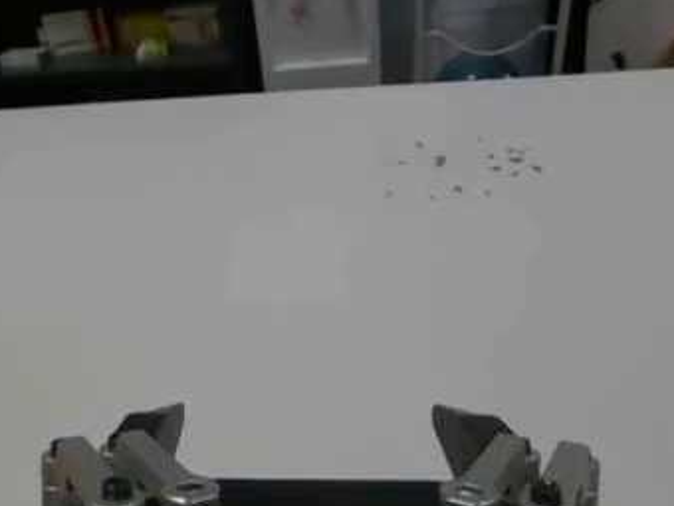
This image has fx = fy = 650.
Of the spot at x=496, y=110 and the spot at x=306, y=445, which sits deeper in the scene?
the spot at x=496, y=110
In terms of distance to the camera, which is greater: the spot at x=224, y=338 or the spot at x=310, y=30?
The spot at x=310, y=30.
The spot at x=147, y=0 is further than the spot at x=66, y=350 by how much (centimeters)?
Around 151.9 centimeters, I think.
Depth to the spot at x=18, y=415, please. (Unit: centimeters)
32.4 centimeters or so.
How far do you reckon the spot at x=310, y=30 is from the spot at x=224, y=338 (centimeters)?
Somewhere around 136.7 centimeters.
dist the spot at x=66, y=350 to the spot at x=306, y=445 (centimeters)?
Straight line: 15.8 centimeters.
